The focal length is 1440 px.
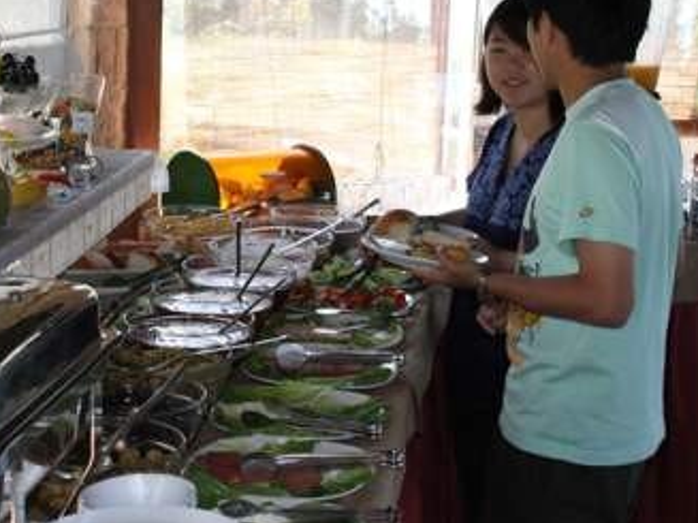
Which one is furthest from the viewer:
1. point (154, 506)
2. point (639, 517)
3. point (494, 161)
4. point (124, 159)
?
point (124, 159)

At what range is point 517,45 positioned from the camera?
2.41 meters

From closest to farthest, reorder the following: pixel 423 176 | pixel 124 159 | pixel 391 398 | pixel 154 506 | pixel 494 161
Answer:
1. pixel 154 506
2. pixel 391 398
3. pixel 494 161
4. pixel 124 159
5. pixel 423 176

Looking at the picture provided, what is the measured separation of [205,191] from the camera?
3549mm

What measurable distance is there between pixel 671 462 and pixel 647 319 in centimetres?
128

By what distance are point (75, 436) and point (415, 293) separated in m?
1.14

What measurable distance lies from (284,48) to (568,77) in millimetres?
2487

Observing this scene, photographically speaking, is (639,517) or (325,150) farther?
(325,150)

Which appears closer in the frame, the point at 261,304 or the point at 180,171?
the point at 261,304

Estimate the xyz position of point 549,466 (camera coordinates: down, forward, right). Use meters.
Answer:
(0.26, 1.88, 0.26)

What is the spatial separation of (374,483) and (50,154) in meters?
1.87

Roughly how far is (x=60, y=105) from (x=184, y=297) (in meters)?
1.42

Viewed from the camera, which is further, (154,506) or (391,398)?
(391,398)

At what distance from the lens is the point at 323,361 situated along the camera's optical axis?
1903 mm

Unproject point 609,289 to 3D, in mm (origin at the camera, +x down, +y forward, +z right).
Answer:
(32, 1697, 304)

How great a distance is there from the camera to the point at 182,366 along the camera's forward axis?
1808mm

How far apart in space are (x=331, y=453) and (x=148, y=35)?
2795mm

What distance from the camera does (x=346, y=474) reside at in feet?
4.80

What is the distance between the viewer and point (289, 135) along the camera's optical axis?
4285 mm

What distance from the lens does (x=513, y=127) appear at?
251cm

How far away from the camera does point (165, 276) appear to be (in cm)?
224

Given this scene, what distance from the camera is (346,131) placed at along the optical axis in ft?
14.2

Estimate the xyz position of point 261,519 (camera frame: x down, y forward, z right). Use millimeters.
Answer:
(238, 1327, -81)
